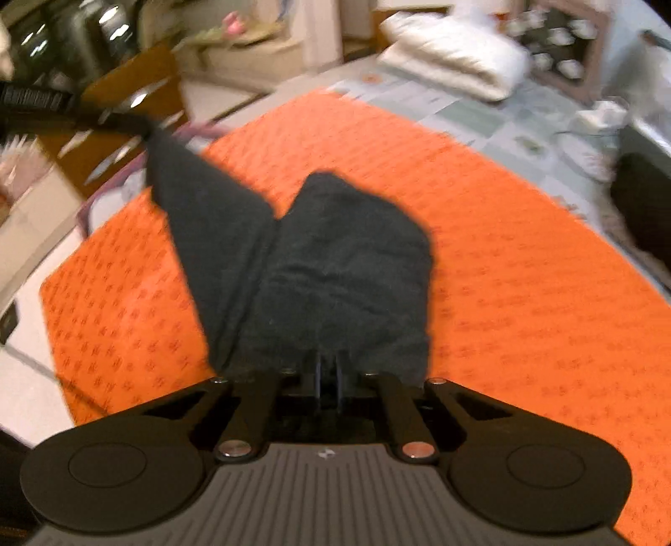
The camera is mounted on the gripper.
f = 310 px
**Depth of the spot at (407, 75) from the viewer? A rough figure will do.**
502 millimetres

**Depth of the spot at (200, 278) from the viewer? A rough figure will do.**
190 millimetres

**Depth of the spot at (369, 64) from the viewer? A rough figure will do.**
2606 millimetres

**Depth of the spot at (222, 60) from the viewer? A rough figure will do.**
2532 millimetres

**Depth of the spot at (305, 101) from the viewer? A rough figure will do.**
448 millimetres

